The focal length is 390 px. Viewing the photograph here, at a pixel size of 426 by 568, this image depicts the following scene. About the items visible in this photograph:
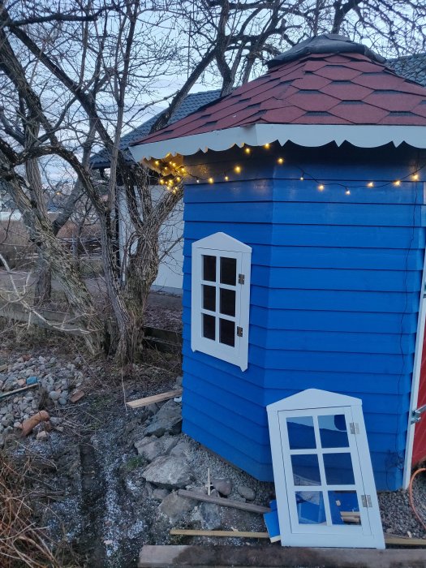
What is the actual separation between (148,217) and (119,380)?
240cm

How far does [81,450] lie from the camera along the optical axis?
4102 millimetres

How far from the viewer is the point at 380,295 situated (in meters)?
2.89

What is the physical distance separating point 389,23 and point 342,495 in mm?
6581

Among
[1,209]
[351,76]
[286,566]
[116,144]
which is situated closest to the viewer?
[286,566]

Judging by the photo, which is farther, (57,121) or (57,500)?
(57,121)

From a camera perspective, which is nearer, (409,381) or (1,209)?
(409,381)

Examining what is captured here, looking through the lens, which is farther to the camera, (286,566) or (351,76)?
(351,76)

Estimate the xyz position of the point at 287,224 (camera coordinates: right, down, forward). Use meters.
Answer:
(0.54, -0.43, 2.82)

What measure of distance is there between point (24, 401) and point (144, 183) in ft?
11.3

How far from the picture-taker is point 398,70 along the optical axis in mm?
6594

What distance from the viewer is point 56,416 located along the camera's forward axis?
15.5 ft

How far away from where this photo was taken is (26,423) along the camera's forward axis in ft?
14.4

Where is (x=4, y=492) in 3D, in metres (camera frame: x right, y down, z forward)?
(-1.59, 1.59, 2.99)

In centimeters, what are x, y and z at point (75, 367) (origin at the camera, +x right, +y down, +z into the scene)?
(-210, 128, 603)

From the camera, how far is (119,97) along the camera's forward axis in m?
5.74

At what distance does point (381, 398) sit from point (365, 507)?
0.77 metres

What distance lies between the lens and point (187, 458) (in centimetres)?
361

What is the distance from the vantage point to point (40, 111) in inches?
218

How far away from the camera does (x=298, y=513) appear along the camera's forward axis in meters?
2.80

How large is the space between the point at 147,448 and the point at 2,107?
5.11 metres

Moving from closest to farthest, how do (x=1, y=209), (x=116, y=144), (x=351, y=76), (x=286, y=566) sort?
(x=286, y=566) → (x=351, y=76) → (x=116, y=144) → (x=1, y=209)

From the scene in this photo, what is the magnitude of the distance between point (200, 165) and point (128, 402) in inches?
120
